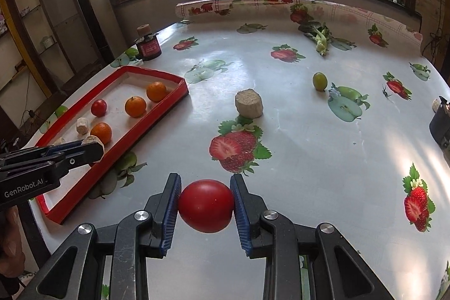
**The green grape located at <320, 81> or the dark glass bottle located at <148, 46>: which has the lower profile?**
green grape

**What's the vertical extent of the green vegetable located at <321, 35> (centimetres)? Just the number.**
3.0

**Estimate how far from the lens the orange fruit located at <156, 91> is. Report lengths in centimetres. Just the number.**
30.9

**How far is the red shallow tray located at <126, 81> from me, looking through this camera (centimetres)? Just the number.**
40.8

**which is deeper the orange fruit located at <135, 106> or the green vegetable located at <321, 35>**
green vegetable

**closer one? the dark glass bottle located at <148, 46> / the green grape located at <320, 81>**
green grape

